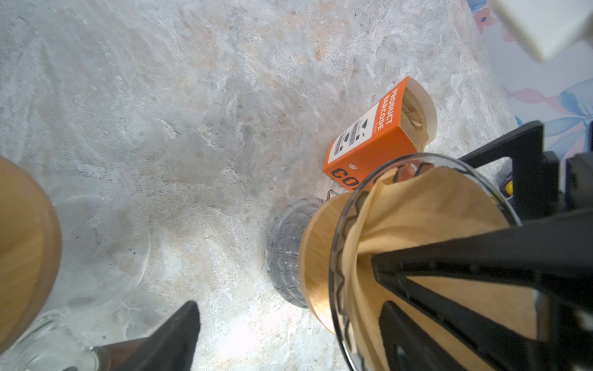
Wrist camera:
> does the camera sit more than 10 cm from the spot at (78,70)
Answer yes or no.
Yes.
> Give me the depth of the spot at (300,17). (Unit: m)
About 0.301 m.
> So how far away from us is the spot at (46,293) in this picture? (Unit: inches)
About 3.7 in.
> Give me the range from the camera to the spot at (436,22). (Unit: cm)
About 39.9 cm.
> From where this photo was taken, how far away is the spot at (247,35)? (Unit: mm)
About 270 mm.
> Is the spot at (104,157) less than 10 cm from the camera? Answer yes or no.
No.
